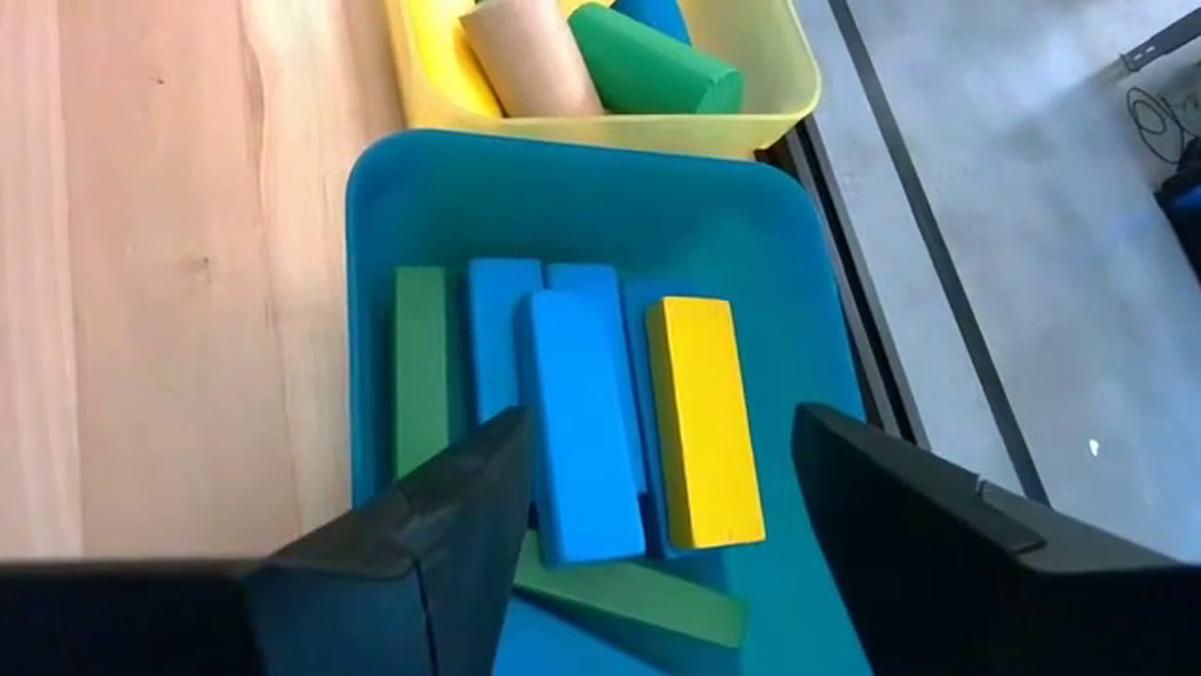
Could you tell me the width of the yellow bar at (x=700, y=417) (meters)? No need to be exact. Just about 0.03 meters.
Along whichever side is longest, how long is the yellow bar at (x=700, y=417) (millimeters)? Around 75 millimeters, longest side.
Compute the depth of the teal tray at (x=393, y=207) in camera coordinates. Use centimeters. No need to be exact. Depth: 15 centimeters.
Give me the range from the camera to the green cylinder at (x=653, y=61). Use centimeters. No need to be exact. Roughly 19 centimeters.
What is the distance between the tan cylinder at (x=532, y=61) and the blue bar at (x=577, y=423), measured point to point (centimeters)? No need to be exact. It comes to 11 centimeters.
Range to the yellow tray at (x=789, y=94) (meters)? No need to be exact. I'd estimate 0.19 meters.
